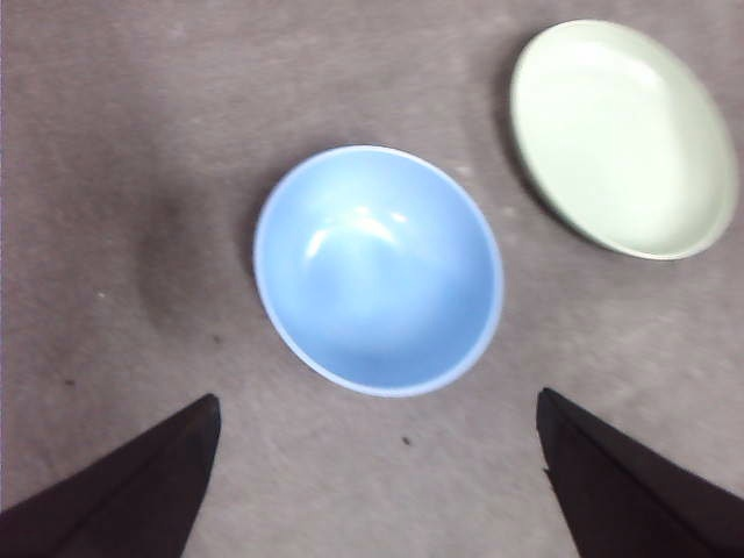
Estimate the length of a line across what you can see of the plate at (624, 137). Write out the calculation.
True size ≈ 20.6 cm
Edge pixels: (526, 45), (718, 237)
Size in pixels = √((718 - 526)² + (237 - 45)²) = 272 px
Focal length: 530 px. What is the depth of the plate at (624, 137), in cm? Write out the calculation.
Distance from the camera = focal length × true size / size in pixels = 530 × 20.6 / 272 = 40.1 cm
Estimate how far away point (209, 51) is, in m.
0.340
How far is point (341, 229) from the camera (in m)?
0.322
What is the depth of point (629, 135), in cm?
43.1
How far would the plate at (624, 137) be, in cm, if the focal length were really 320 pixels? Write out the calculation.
Distance from the camera = focal length × true size / size in pixels = 320 × 20.6 / 272 = 24.2 cm
